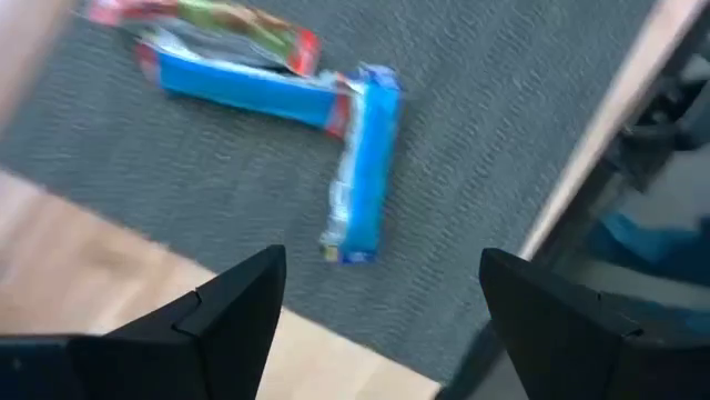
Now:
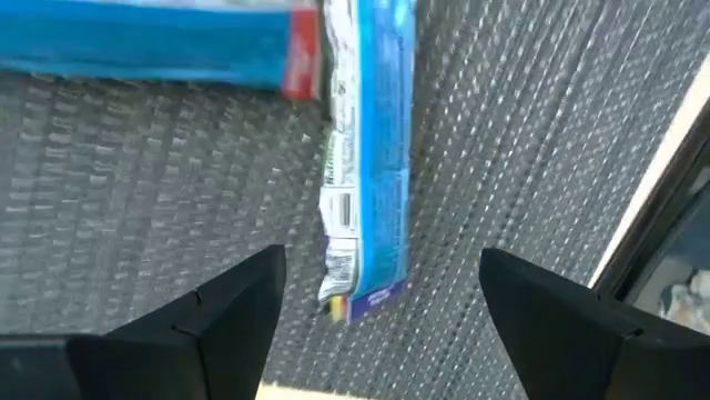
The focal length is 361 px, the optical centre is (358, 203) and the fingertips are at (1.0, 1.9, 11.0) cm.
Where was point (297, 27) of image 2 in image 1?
[336, 101]
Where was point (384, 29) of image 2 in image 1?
[380, 109]
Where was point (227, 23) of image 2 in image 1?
[303, 93]
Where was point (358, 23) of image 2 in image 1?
[366, 105]
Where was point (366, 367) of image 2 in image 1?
[350, 296]
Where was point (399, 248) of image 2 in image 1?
[376, 223]
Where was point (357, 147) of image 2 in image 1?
[356, 164]
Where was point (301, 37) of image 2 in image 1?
[336, 106]
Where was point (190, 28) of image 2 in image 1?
[284, 92]
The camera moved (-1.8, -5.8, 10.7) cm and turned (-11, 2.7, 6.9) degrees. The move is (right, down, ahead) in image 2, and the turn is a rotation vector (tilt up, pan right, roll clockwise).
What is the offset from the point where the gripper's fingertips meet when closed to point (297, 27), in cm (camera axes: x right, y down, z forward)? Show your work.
In image 1: (336, 101)
Lens distortion: small, but there's too little parallax to triangulate reliably
Depth by eye ≈ 12.1 cm
Right of the camera = (x - centre x) · depth / focal length = (297 - 358) · 12.1 / 361 = -2.0 cm
Down from the camera = (y - centre y) · depth / focal length = (27 - 203) · 12.1 / 361 = -5.9 cm
Offset = (right, down, depth) - fingertips = (-2.0, -5.9, 12.1) - (1.0, 1.9, 11.0) = (-3.0, -7.8, 1.1) cm
Between the fingers? no
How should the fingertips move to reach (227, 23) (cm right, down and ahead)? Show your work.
In image 1: (303, 93)
Lens distortion: small
Without the rotation = (303, 93) rotated by (11, -2.7, -6.9) degrees = (262, 20)
Shift in x = 262 - 227 = 35 px
Pixels from centre = 262 - 358 = -96 px
Depth = (focal length · move right - pixels from centre · move ahead) / shift = (361 · (-1.8) - (-96) · 10.7) / 35 = (-649.8 - (-1027.2)) / 35 = 377.4 / 35 = 10.8 cm
Right of the camera = (x - centre x) · depth / focal length = (227 - 358) · 10.8 / 361 = -3.9 cm
Down from the camera = (y - centre y) · depth / focal length = (23 - 203) · 10.8 / 361 = -5.4 cm
Offset = (right, down, depth) - fingertips = (-3.9, -5.4, 10.8) - (1.0, 1.9, 11.0) = (-4.9, -7.3, -0.2) cm
Between the fingers? no
